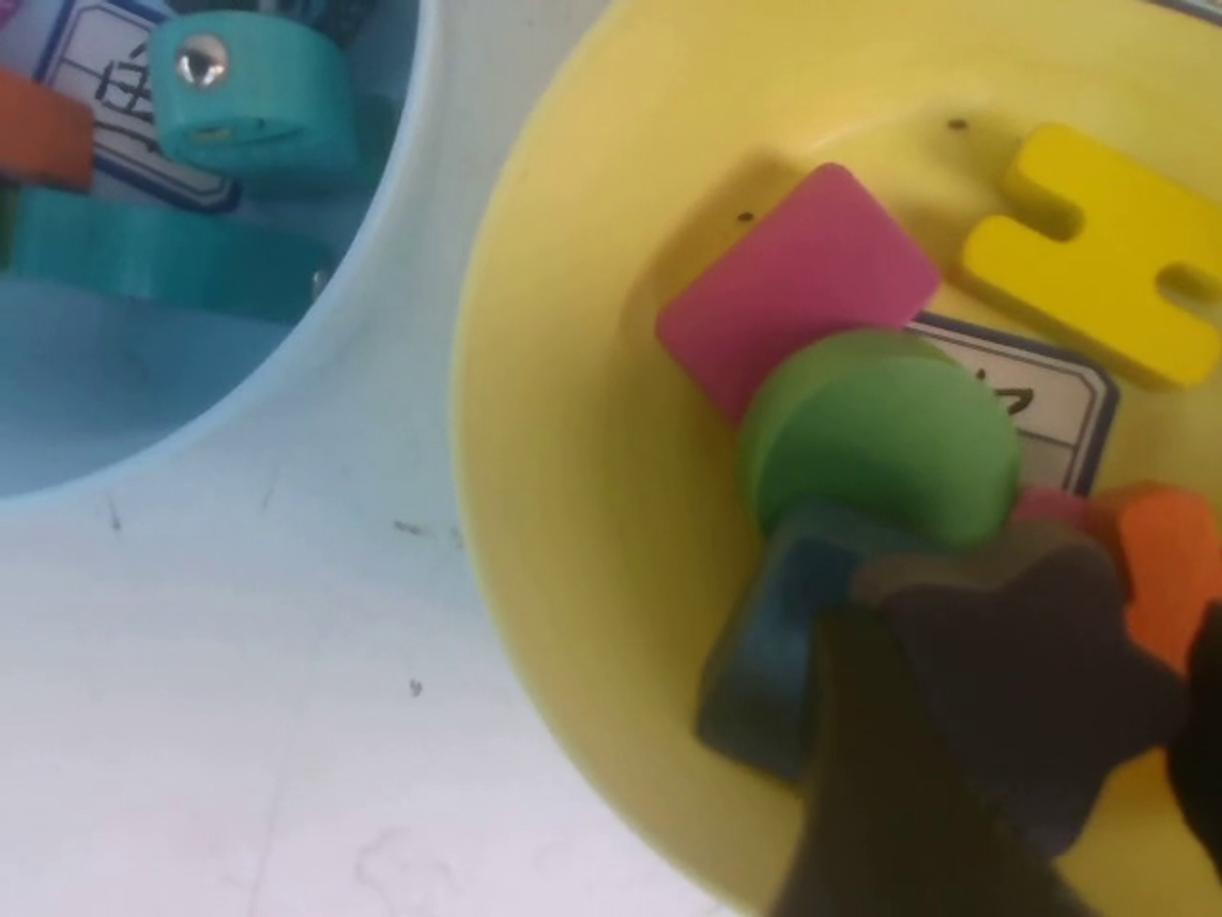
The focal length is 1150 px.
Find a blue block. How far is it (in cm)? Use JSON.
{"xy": [783, 631], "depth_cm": 13.2}
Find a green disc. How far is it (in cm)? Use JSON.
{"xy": [879, 440], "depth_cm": 14.1}
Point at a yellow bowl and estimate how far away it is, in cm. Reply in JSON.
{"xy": [573, 574], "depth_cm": 15.0}
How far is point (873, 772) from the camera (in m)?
0.082
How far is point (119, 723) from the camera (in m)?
0.185
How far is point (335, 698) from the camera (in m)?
0.179
